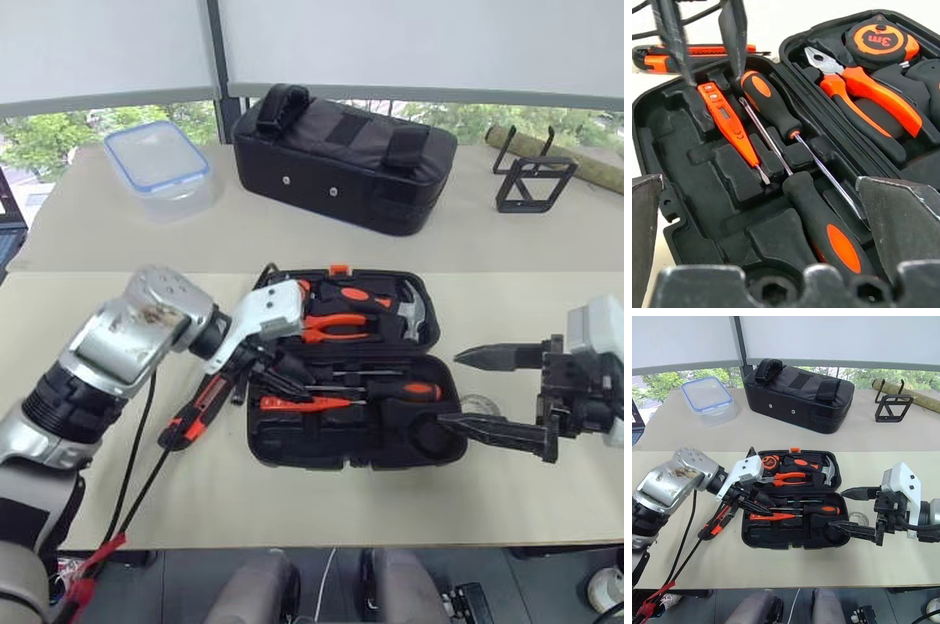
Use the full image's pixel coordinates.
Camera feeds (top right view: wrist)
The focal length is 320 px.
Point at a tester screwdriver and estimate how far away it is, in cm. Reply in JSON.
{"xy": [727, 119], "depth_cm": 26.0}
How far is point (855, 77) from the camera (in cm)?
26.9
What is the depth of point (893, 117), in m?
0.252
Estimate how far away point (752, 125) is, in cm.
26.8
